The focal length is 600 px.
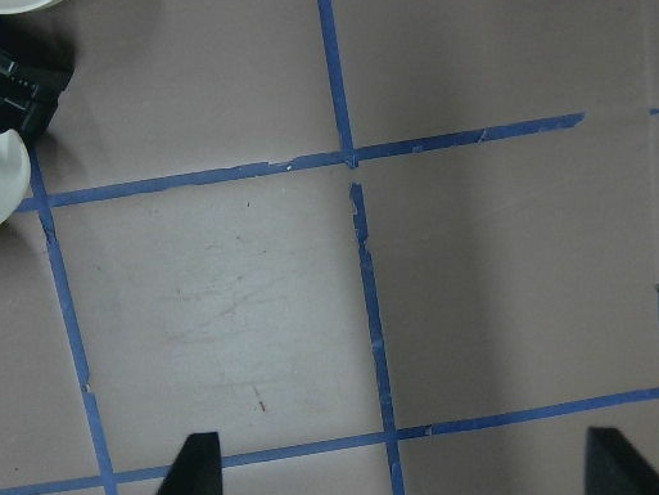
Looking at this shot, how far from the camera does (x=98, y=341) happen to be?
1.615 feet

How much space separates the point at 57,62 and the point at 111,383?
0.256 m

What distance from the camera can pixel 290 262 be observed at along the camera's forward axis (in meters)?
0.479

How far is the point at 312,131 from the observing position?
457 millimetres

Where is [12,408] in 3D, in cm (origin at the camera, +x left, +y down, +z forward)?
(26.1, 13.2, 50.4)

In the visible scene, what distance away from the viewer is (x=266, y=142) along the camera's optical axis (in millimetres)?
459

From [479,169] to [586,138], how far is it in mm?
86

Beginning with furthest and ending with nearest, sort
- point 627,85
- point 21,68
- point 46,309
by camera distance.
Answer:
point 46,309
point 627,85
point 21,68

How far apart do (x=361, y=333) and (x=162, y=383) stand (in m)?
0.169

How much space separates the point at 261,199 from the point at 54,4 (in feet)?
0.638

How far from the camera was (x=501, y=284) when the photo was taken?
18.94 inches

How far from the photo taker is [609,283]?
0.479 m

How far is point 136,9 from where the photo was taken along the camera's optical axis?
44.0 centimetres

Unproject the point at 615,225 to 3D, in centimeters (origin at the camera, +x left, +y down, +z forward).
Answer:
(-23.0, -1.7, 46.9)

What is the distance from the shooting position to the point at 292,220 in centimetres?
47.1

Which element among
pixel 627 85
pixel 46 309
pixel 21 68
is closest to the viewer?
pixel 21 68

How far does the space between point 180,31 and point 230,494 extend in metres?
0.380

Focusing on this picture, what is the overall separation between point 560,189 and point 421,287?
134 millimetres

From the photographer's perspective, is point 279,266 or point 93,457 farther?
point 93,457

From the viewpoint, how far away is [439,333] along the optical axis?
49.0cm

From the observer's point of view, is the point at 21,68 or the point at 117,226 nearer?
the point at 21,68

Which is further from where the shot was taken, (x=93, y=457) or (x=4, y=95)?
(x=93, y=457)

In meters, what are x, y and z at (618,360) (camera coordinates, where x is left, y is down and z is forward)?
(-0.242, 0.095, 0.494)
